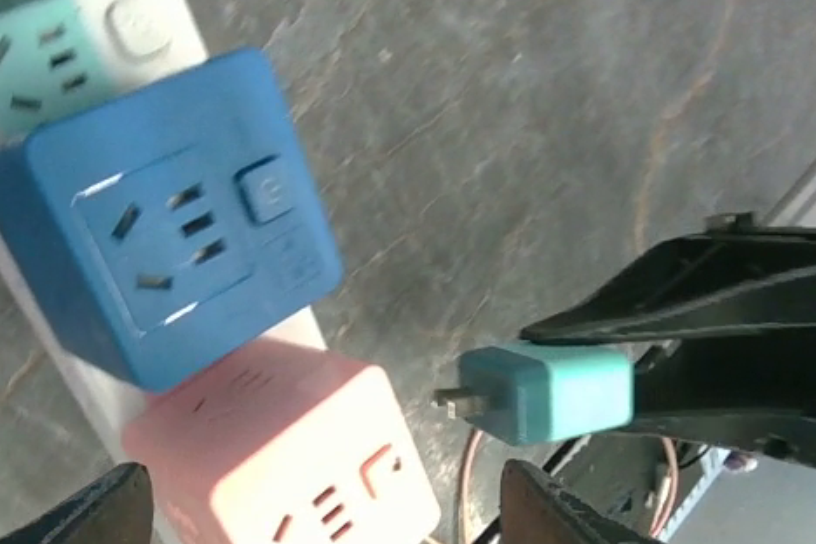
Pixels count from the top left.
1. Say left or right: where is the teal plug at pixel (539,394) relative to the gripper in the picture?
right
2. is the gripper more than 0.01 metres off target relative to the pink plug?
yes
